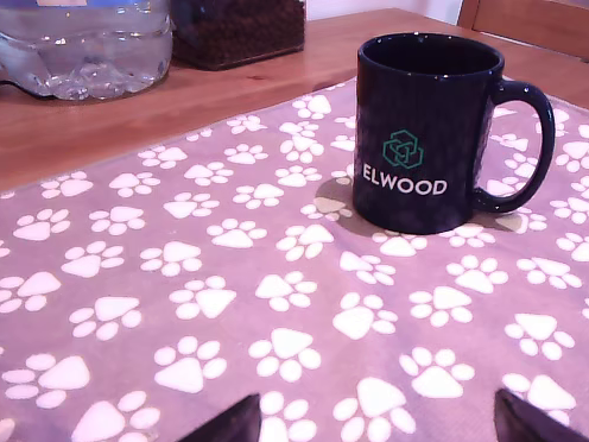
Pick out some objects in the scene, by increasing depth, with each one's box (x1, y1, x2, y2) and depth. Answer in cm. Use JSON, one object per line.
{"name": "dark blue mug", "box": [353, 32, 555, 234], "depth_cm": 27.8}
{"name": "coffee bean container", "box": [171, 0, 305, 70], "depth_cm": 52.5}

